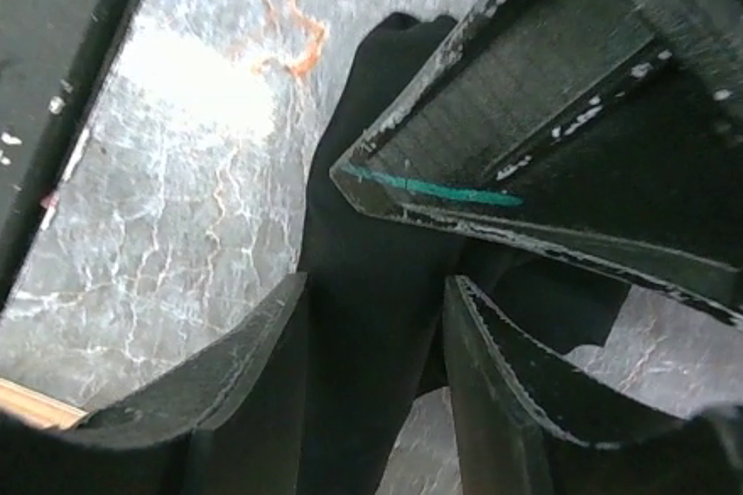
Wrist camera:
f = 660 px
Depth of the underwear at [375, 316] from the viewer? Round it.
The camera is 15 cm from the underwear at [375, 316].
